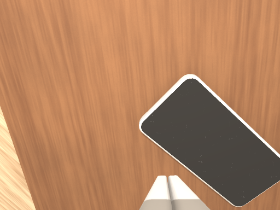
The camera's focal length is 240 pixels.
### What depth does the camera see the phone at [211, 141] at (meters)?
0.225 meters

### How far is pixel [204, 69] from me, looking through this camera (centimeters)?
20.7 centimeters

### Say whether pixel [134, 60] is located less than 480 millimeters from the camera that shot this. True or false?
true

